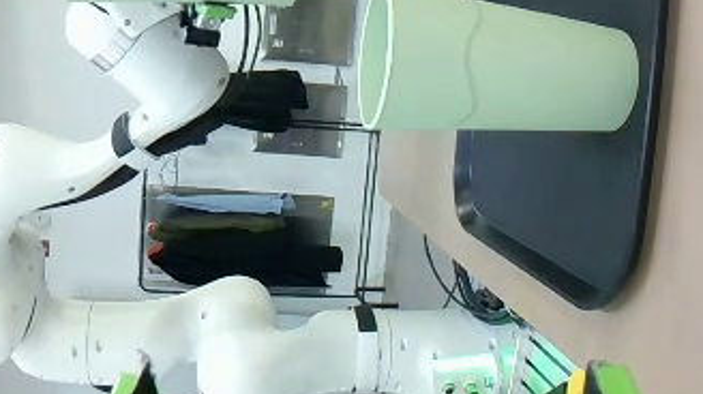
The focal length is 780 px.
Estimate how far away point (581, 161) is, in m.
0.517
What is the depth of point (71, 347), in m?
0.900
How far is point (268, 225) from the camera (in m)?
3.985
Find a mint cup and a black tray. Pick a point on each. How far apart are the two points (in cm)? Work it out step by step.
Mint cup: pixel (449, 61), depth: about 41.6 cm
Black tray: pixel (554, 200), depth: about 55.9 cm
Gap across the image: about 12.4 cm
Depth gap = 55.9 - 41.6 = 14.3 cm
Straight-line distance = sqrt(gap across the image^2 + depth gap^2) = sqrt(12.4^2 + 14.3^2) = 18.9 cm
